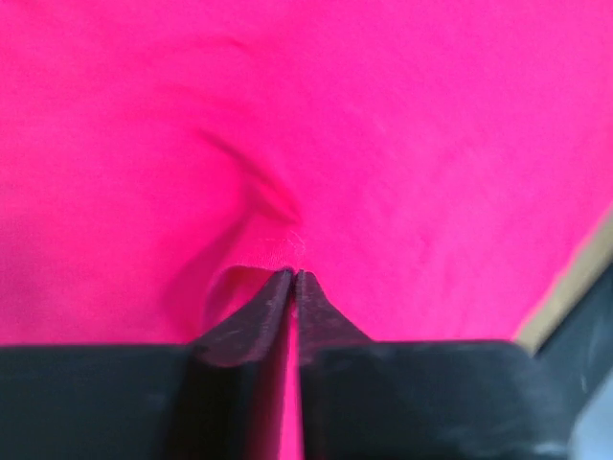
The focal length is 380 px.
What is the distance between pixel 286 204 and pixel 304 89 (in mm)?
56

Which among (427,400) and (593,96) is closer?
(427,400)

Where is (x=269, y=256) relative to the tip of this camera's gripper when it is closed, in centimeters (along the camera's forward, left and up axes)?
(4.1, 1.4, 0.6)

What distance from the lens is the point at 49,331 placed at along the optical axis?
5.93 inches

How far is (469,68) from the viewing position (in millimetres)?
224

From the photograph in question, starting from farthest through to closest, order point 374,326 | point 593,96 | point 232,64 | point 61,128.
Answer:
point 593,96, point 374,326, point 232,64, point 61,128

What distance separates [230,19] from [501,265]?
24.8 cm

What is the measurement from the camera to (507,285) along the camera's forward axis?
0.959ft

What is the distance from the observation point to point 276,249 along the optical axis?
191 mm

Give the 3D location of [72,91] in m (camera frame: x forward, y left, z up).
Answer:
(0.131, 0.084, 0.051)

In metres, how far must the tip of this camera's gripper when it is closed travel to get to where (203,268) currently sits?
0.05

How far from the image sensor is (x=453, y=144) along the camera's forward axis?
232mm

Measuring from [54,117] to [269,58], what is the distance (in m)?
0.09

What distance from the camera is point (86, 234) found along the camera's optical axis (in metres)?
0.15

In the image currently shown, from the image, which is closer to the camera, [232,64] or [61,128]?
[61,128]

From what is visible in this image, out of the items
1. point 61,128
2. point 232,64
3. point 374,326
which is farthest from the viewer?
point 374,326

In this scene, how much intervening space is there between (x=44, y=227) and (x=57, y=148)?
0.100ft

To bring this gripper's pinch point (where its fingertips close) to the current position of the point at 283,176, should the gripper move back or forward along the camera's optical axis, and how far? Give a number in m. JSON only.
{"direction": "forward", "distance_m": 0.036}

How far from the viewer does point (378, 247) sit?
22.4 cm

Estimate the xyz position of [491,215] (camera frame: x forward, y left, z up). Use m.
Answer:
(0.264, -0.129, 0.014)

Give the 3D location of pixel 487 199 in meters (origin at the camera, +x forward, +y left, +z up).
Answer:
(0.258, -0.123, 0.025)

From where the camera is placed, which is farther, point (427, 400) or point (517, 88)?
point (517, 88)

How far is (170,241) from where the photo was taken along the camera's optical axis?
0.17m

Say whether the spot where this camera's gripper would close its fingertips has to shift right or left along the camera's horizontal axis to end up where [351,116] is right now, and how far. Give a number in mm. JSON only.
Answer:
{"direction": "right", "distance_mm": 28}

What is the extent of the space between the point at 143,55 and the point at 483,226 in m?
0.23

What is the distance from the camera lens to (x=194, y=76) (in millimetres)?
155

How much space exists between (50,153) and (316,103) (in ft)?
0.38
